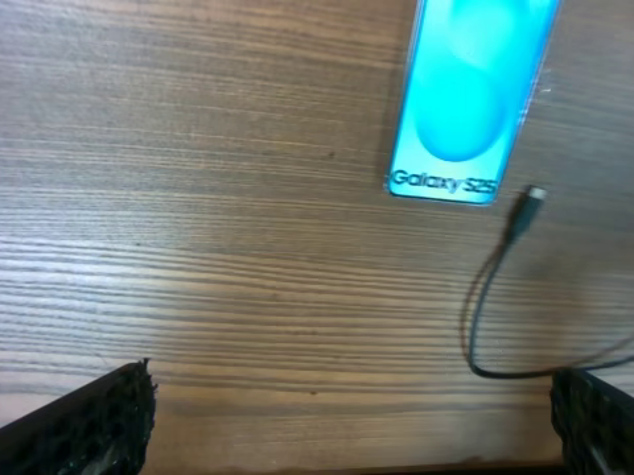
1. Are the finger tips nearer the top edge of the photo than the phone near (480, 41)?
no
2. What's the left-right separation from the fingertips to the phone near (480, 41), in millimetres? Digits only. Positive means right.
61
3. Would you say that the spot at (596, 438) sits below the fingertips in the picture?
yes
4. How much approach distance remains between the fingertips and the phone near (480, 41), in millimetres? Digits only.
169
